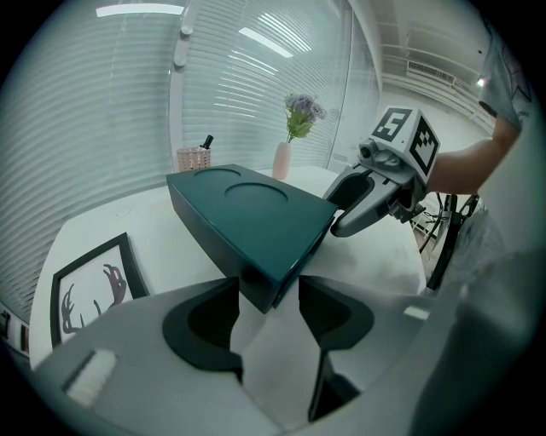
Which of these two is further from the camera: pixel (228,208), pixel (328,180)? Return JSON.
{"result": "pixel (328,180)"}

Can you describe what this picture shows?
A dark green box is on a white table between two grippers, with a framed antler picture, a vase of flowers and a small pink basket nearby, and window blinds behind.

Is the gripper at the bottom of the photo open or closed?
It is open.

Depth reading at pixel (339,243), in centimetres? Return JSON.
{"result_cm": 20.5}

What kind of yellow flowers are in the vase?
The flowers in the vase are purple, not yellow, and I can't tell what kind they are.

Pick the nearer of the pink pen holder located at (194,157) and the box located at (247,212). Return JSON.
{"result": "box"}

